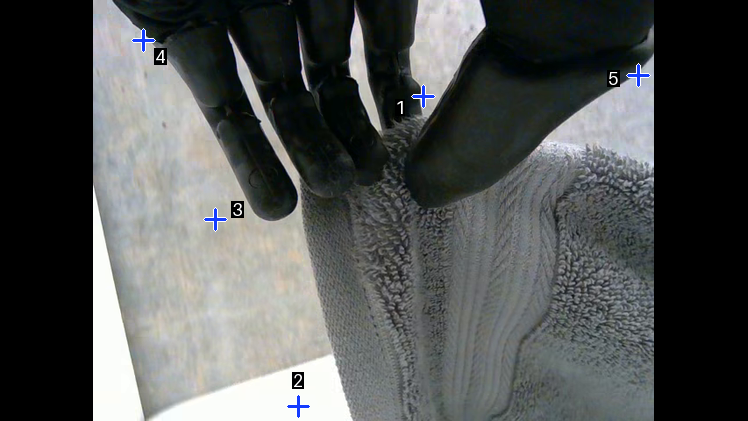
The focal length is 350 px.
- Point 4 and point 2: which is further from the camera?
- point 4
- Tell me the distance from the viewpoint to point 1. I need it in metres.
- 0.70 m
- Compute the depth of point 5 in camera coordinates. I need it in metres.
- 0.82 m
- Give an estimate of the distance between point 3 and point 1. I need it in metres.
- 0.46 m
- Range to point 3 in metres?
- 0.60 m
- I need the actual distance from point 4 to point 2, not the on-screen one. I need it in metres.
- 0.66 m
